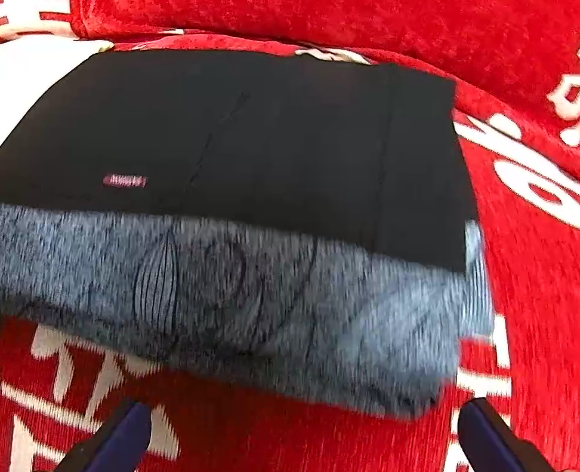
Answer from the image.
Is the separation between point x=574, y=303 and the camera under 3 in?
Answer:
No
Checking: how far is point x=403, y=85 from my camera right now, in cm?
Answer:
20.8 cm
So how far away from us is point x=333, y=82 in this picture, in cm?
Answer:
20.4 cm
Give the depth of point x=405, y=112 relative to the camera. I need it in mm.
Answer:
198 mm
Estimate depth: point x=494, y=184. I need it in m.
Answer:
0.272 m
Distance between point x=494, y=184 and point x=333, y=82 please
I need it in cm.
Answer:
16.5 cm
